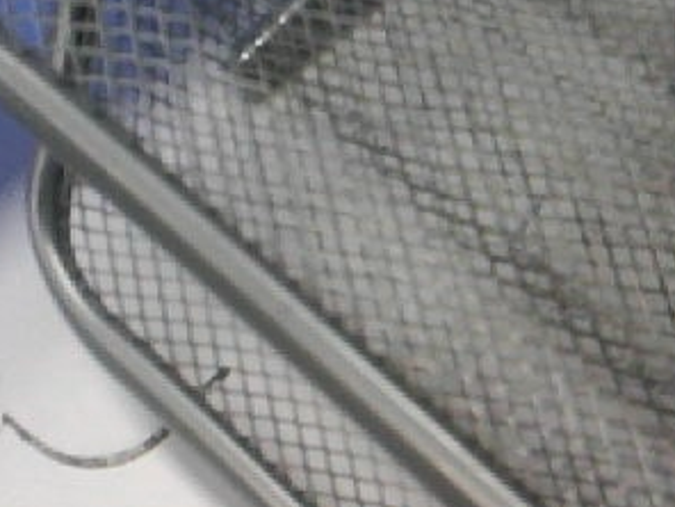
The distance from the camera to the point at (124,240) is 22.5 centimeters.
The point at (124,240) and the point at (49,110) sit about 10.7 centimeters from each other.
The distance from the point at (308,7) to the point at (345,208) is 4.5 centimeters.
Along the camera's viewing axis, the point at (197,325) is 21.8 centimeters out.
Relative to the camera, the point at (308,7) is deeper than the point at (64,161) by 12.1 centimeters.
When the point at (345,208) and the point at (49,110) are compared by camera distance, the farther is the point at (345,208).
